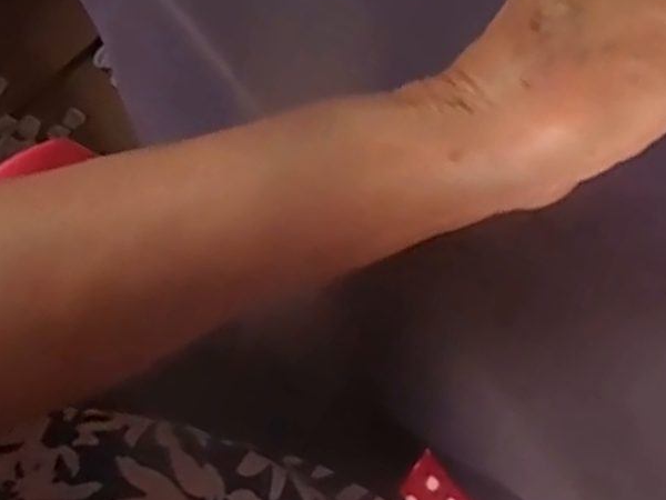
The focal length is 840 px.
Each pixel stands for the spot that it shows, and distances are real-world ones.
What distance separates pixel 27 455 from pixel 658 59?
25.5cm

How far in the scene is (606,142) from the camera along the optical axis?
0.634 feet

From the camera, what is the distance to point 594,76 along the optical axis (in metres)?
0.187

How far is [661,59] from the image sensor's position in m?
0.186

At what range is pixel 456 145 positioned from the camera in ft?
0.636

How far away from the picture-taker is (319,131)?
0.208 metres

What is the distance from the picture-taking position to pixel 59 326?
0.746 feet

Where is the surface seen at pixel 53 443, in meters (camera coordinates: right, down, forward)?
(-0.100, 0.069, 0.319)

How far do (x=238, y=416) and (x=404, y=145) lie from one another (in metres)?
0.252

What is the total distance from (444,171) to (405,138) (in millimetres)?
12

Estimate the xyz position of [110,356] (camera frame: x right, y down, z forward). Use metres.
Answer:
(-0.064, 0.030, 0.254)

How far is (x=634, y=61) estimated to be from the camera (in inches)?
7.32

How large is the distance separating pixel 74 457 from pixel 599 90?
0.751ft

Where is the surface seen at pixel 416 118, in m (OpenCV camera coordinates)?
(0.020, -0.032, 0.198)

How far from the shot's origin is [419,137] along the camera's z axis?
19.7cm

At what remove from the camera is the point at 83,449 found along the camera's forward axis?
31.8 centimetres

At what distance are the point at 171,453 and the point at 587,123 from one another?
20.1cm

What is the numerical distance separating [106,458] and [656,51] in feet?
0.774
